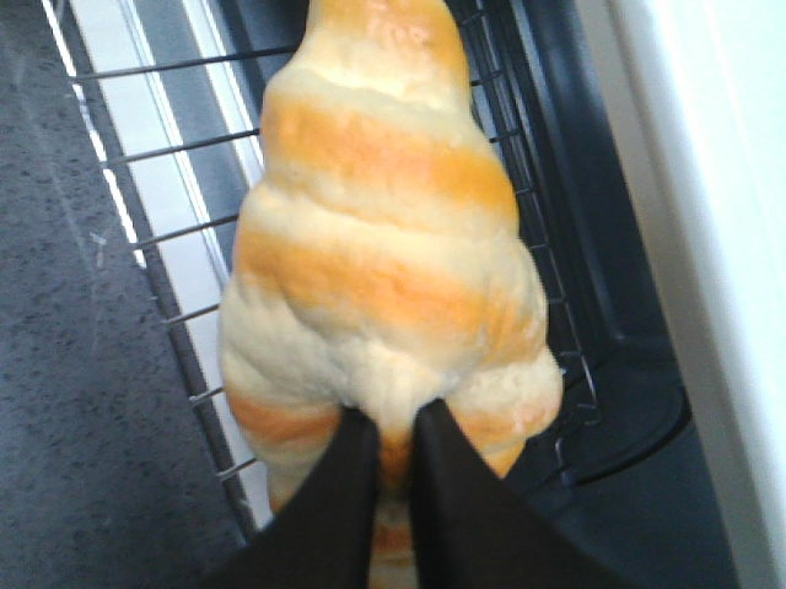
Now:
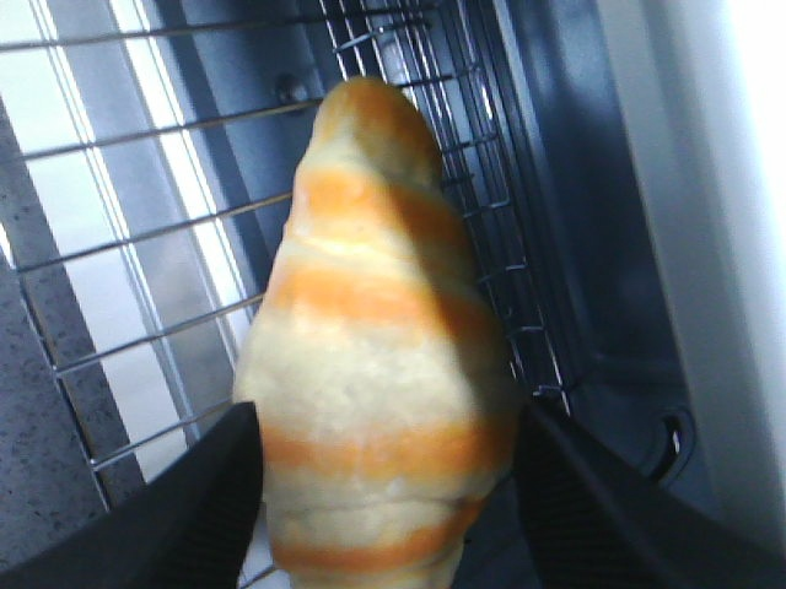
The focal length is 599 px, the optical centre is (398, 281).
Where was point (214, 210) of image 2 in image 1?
hidden
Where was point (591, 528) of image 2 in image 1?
on the gripper
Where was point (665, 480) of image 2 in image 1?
[674, 444]
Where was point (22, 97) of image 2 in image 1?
[127, 111]
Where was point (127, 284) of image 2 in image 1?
[207, 262]
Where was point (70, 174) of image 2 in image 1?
[164, 173]
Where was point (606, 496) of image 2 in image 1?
on the gripper
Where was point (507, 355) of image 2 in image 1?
moved
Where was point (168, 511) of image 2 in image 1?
on the gripper
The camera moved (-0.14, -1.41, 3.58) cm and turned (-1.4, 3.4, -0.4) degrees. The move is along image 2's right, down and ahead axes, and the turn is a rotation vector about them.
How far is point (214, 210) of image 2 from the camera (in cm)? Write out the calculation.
Same point in image 1: hidden, so can't triangulate
Depth by eye: about 21.1 cm
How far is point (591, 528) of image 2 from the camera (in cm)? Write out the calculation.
Same point in image 1: it moves with the camera, so can't triangulate
Depth by eye: about 8.6 cm
